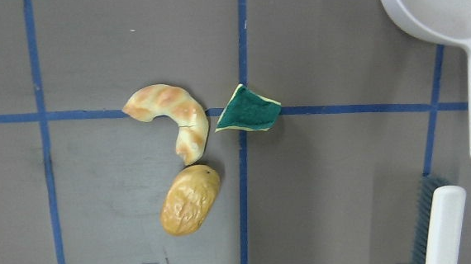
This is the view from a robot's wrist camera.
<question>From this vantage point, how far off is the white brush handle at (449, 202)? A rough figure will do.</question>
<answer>18 in.</answer>
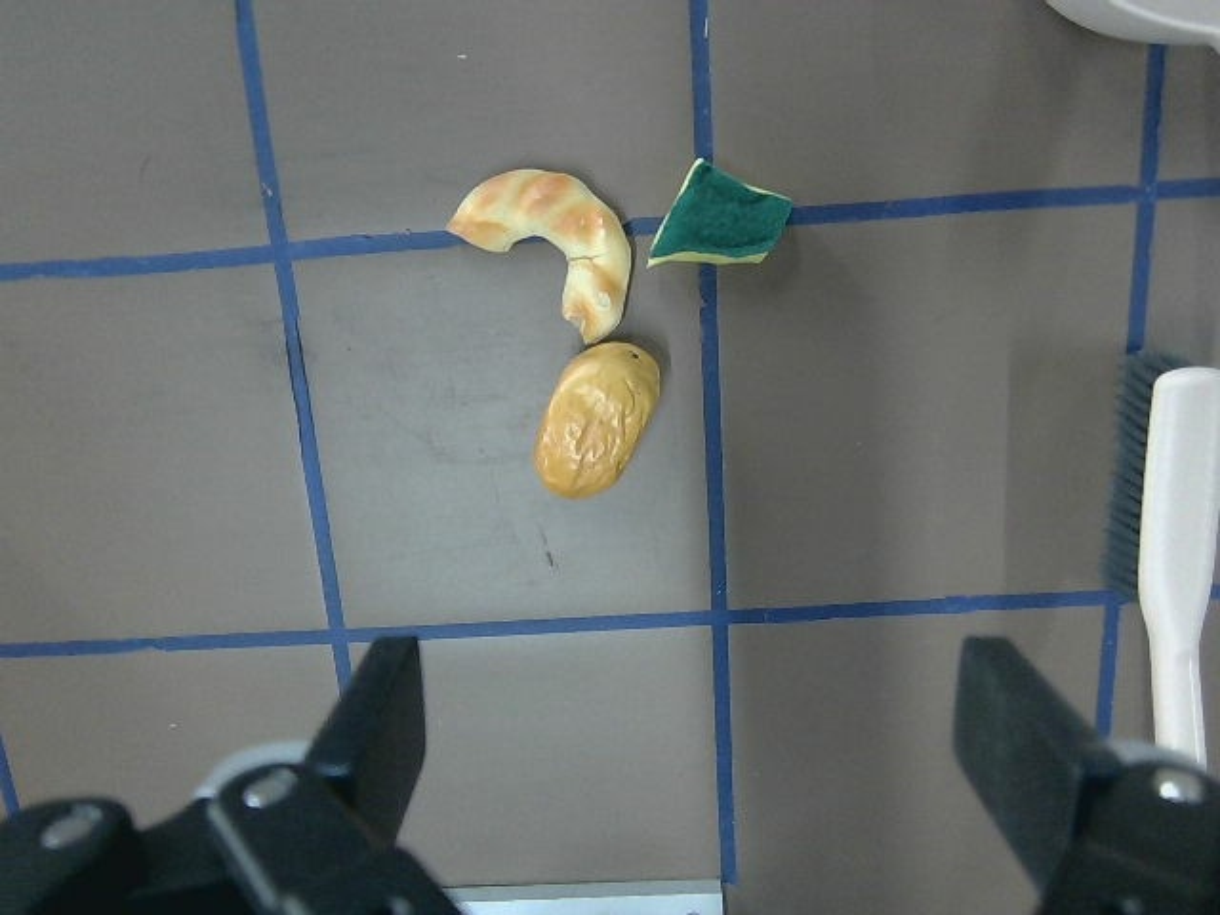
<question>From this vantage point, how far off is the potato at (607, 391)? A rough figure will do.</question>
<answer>18 in.</answer>
